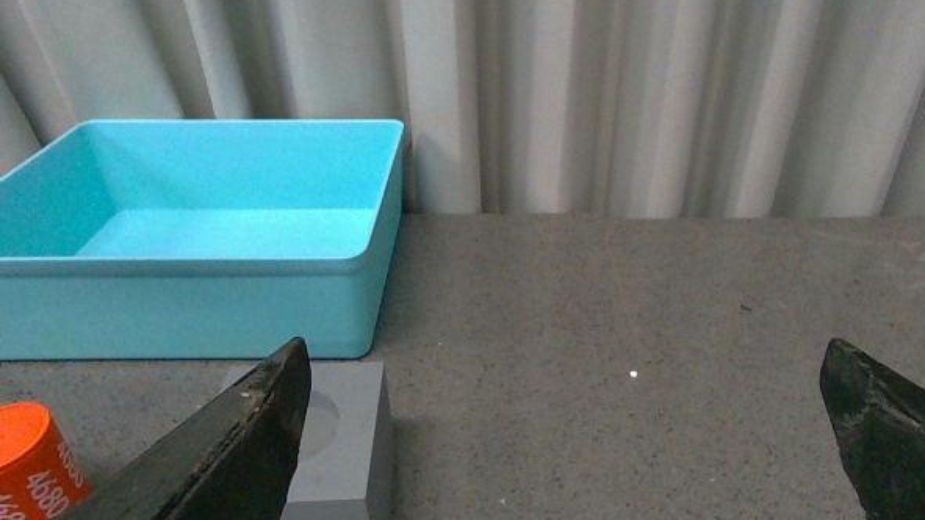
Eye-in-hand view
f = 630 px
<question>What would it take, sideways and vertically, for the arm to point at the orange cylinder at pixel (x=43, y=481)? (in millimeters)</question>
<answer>236 millimeters to the left, 199 millimeters down.</answer>
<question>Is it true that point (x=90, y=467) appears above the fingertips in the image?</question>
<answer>No.</answer>
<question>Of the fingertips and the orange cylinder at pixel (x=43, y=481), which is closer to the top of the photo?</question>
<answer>The fingertips.</answer>
